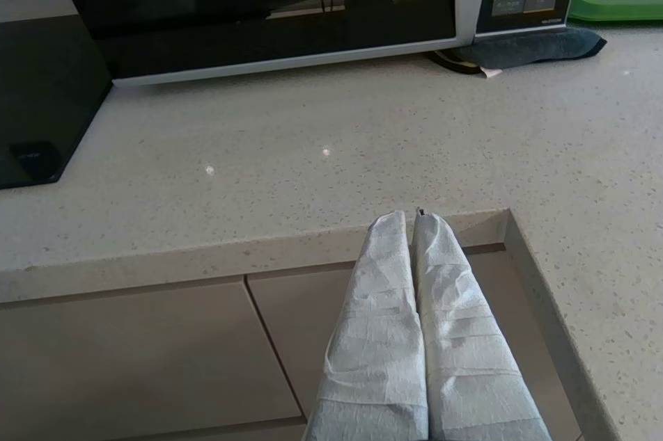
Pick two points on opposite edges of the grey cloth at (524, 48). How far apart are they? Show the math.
Physical span ≈ 16.5 cm
Opposite edges: (459, 58), (602, 38)
Span in the image = √((602 − 459)² + (58 − 38)²) = 144 px
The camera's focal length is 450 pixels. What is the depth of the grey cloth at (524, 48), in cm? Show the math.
Distance from the camera = focal length × physical span ÷ span in the image = 450 × 16.5 ÷ 144 = 51.6 cm
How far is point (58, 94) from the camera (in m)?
0.514
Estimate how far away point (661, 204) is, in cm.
34.1
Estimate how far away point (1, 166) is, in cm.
42.5
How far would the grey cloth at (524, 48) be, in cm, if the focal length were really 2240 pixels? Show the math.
Distance from the camera = focal length × physical span ÷ span in the image = 2240 × 16.5 ÷ 144 = 256.7 cm
